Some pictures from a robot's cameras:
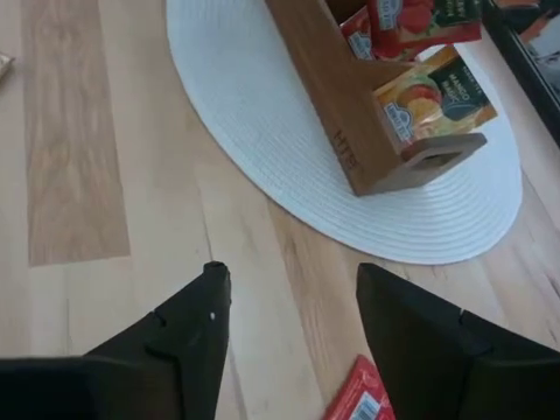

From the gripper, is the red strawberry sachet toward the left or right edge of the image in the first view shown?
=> right
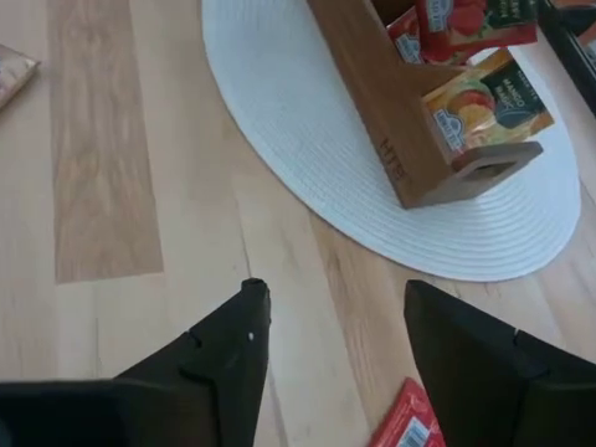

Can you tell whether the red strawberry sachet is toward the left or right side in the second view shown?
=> right
